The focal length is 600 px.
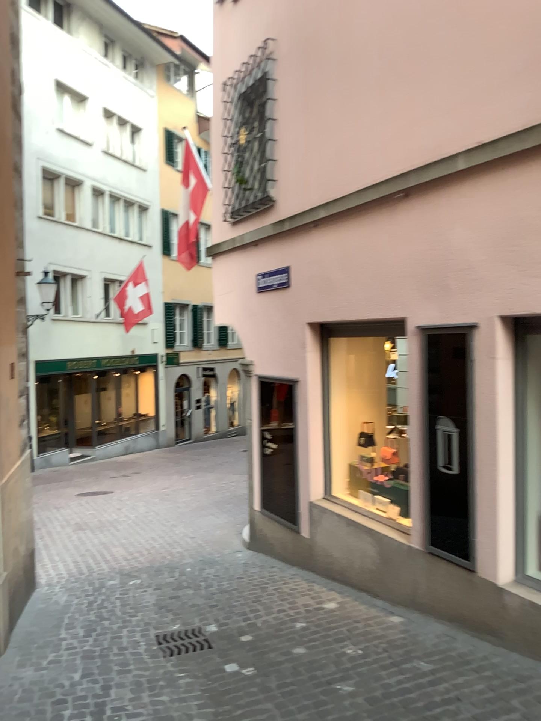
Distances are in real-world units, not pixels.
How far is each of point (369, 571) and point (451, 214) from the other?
2.94m

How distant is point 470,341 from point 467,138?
4.40 ft

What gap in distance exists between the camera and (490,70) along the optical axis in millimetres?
3791

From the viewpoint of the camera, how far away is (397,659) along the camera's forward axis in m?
3.79

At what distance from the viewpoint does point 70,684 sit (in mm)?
3717

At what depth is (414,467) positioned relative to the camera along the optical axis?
177 inches

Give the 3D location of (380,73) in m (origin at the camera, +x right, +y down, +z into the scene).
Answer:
(0.86, -2.25, 4.73)

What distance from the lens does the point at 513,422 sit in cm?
386

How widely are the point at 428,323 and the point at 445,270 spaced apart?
1.35 ft

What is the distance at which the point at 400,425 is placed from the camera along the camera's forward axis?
471 cm

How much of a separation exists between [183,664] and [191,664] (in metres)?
0.06

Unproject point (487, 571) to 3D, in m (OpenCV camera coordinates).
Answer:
(1.43, 1.42, 3.98)

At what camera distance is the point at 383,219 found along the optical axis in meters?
4.75

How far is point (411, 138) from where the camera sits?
4414 mm

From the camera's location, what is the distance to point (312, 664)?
3832 millimetres

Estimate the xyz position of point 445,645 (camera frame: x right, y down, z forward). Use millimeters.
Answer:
(1134, 1872, 3916)
